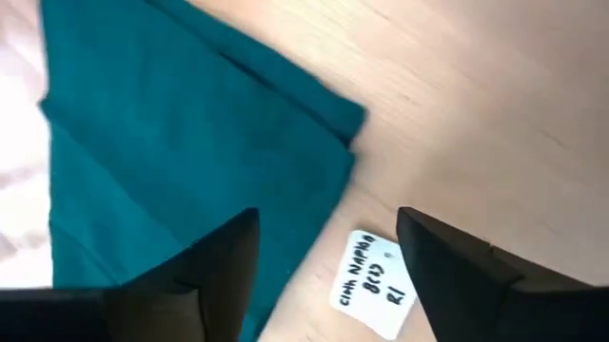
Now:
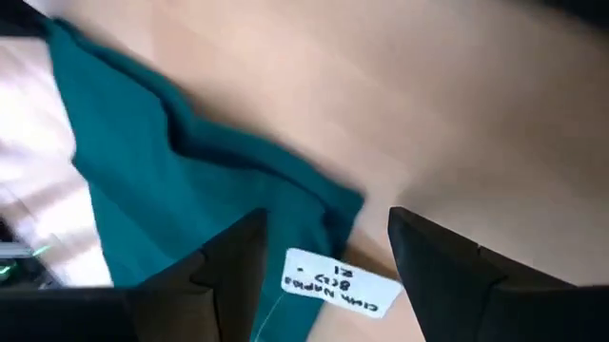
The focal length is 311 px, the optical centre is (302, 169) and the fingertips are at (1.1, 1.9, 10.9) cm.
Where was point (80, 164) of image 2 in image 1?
[49, 107]
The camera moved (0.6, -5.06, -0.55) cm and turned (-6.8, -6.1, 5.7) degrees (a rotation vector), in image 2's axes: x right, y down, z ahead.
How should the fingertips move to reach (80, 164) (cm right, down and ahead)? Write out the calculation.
Match in image 1: (49, 107)
Lens distortion: small
Corrected for the turn = (49, 107) rotated by (6.8, 6.1, -5.7) degrees = (88, 97)
Disparity in y = 97 − 164 = -67 px
Pixels from centre = 97 − 169 = -72 px
Depth = (focal length × move down − pixels from centre × move ahead) ÷ disparity = (311 × (-5.06) − (-72) × (-0.55)) ÷ (-67) = (-1573.66 − 39.6) ÷ (-67) = -1613.26 ÷ (-67) = 24.1 cm
Right of the camera ≈ -17.5 cm
Down from the camera ≈ -0.4 cm
From the fingertips = (right, down, depth) − fingertips = (-17.5, -0.4, 24.1) − (1.1, 1.9, 10.9) = (-18.6, -2.3, 13.2) cm
Would the fingertips close on that exact spot? no
